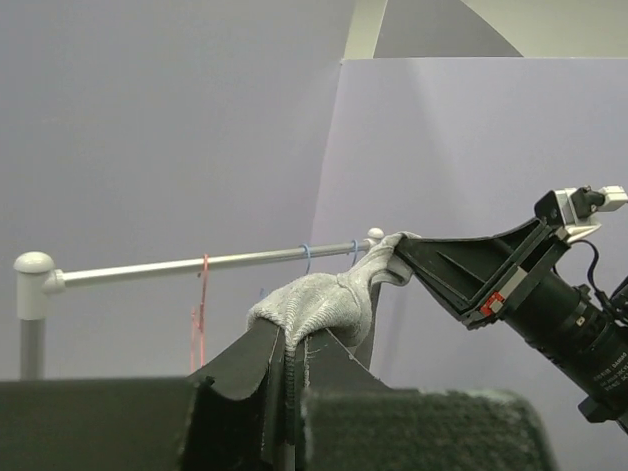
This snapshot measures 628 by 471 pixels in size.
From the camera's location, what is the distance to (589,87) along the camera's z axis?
1.989 ft

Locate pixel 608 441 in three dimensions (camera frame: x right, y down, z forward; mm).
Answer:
(477, 334, 615)

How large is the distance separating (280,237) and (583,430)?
71.1 centimetres

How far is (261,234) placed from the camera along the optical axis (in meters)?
0.93

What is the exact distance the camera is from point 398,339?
891 millimetres

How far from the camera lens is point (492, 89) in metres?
0.71

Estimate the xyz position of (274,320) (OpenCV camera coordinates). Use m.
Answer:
(-0.011, 0.025, 0.113)

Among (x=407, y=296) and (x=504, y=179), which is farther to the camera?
(x=407, y=296)

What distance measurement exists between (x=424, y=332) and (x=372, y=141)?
0.45 m

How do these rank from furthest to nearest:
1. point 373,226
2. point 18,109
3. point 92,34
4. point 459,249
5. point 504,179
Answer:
point 373,226
point 504,179
point 92,34
point 18,109
point 459,249

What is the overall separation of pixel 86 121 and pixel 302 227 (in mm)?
541

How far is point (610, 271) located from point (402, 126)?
0.47 m

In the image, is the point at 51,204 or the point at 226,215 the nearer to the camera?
the point at 51,204

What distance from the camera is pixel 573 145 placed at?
0.62 meters

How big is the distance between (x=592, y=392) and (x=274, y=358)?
0.33 meters

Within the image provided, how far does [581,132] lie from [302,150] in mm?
566

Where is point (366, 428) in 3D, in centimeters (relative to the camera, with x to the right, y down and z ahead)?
(0.4, 1.6, 3.1)

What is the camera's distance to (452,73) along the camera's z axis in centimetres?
76.6

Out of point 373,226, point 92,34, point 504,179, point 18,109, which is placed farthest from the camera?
point 373,226

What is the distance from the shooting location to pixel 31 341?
0.38 metres

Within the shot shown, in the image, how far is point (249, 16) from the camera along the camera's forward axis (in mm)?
763

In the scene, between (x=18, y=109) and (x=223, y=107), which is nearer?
(x=18, y=109)

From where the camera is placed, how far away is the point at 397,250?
34.1cm
